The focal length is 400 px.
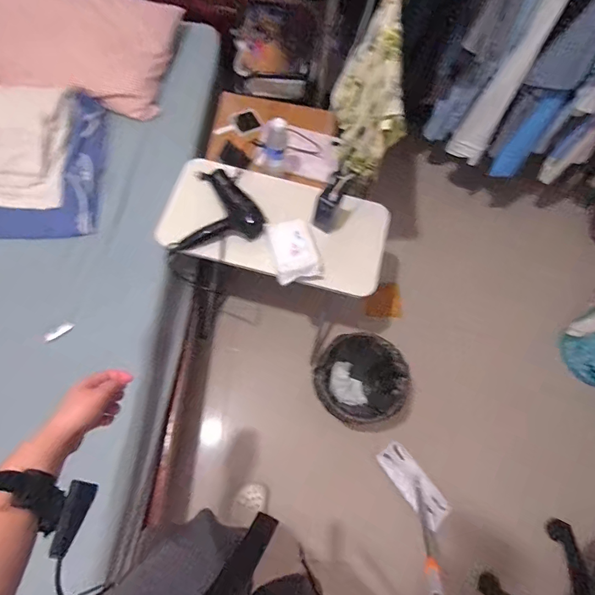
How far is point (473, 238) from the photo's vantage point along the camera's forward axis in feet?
6.29

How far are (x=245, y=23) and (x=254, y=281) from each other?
0.85 metres

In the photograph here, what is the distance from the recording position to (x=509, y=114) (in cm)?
126.9

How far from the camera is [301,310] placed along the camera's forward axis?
1501 mm

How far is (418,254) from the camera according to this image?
80.39 inches

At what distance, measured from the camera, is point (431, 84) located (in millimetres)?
1404

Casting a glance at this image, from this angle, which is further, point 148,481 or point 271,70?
point 271,70

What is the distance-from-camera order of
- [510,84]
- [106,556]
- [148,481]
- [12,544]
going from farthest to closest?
[510,84] > [148,481] > [106,556] > [12,544]

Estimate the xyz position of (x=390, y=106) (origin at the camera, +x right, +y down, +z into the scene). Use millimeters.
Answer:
(192, -392, 820)

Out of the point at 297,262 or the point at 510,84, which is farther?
the point at 510,84

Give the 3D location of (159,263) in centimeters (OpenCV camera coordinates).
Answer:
(-39.9, -9.8, 115.3)

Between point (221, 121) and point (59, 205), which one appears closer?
point (59, 205)

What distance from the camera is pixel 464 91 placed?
134.3cm

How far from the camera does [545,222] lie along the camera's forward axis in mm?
1809

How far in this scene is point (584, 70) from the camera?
1.07 metres

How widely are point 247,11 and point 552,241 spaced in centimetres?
157.9

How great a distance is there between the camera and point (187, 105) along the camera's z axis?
1.23 m

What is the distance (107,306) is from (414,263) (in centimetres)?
152.1

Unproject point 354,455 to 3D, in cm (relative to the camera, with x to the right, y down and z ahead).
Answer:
(19.8, 54.2, 137.4)

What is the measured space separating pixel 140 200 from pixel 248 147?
0.35 m

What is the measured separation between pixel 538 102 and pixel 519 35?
0.21 metres

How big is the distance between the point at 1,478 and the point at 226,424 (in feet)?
3.54

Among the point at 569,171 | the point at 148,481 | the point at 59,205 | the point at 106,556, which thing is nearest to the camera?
the point at 106,556
